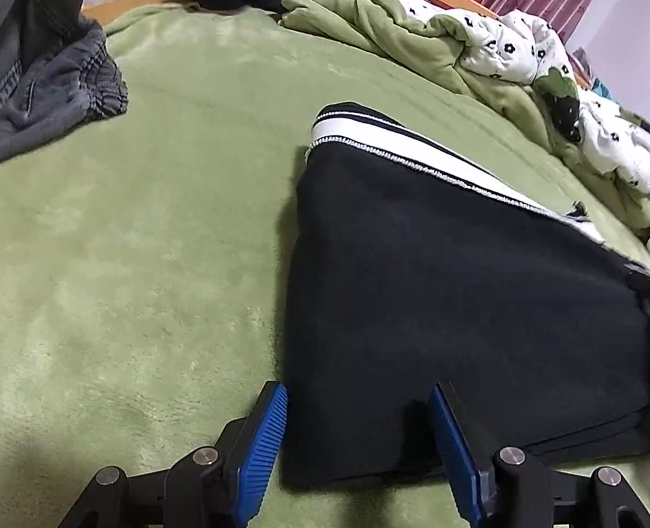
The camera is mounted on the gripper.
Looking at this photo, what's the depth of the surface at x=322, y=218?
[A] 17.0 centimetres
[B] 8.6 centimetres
A
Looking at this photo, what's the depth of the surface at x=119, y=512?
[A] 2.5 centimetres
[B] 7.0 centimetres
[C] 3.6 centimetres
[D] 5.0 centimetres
D
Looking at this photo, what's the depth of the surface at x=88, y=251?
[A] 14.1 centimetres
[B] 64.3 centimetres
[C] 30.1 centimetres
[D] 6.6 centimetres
A
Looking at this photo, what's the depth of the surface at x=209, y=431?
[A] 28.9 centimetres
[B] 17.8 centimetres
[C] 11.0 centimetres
C
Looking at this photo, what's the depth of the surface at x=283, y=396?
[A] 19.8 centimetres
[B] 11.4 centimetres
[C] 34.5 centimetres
B
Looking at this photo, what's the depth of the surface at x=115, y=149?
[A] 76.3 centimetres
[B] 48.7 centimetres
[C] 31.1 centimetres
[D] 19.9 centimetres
D
